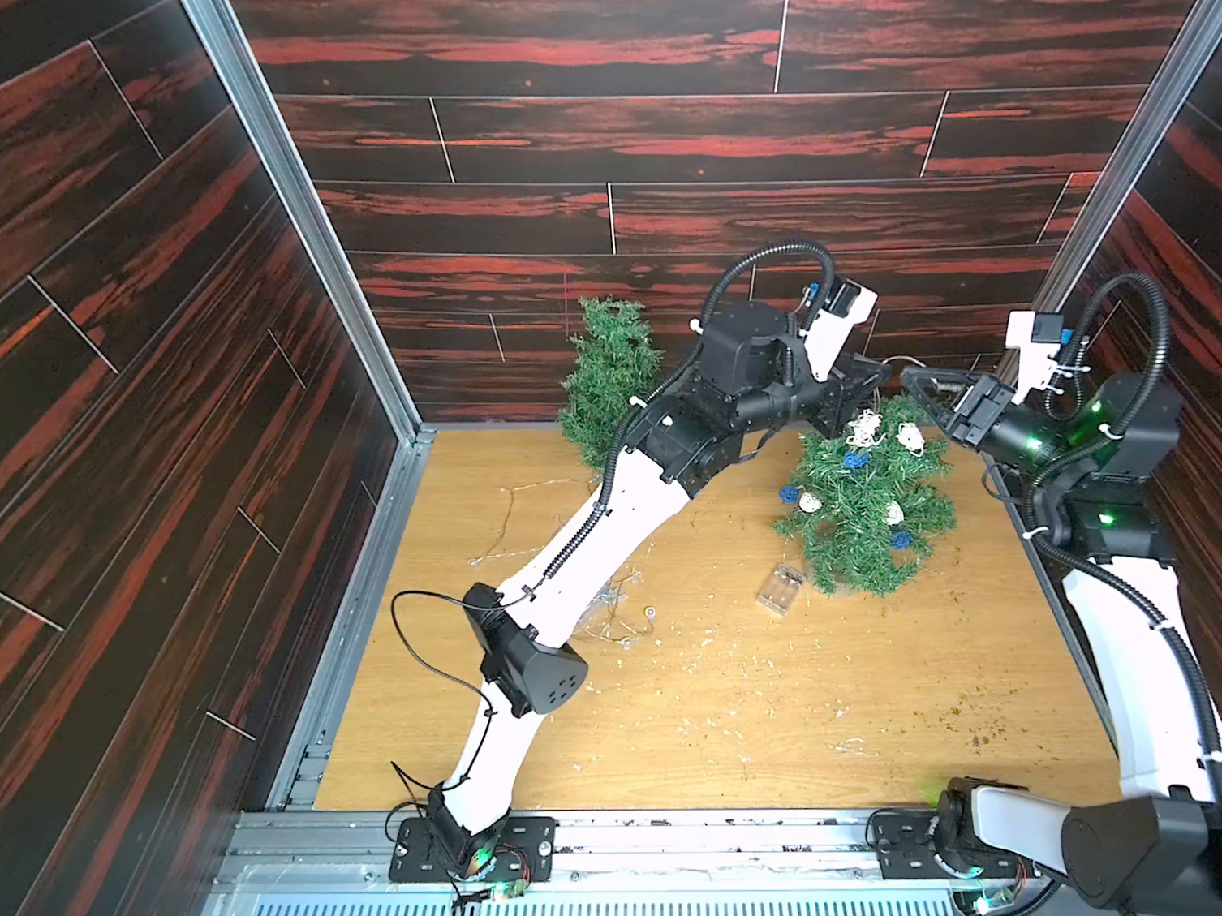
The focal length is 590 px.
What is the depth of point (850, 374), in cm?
55.9
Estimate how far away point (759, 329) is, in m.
0.495
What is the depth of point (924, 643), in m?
0.928
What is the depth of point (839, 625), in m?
0.961
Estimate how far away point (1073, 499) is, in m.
0.514
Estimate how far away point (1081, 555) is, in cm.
49.3
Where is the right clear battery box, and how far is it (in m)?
(782, 584), 0.984 m
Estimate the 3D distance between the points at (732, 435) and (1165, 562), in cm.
36.3
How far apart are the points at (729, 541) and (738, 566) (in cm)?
5.7
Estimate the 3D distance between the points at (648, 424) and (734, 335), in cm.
10.7
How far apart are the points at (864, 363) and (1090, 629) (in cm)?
30.7
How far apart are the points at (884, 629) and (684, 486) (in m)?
0.598
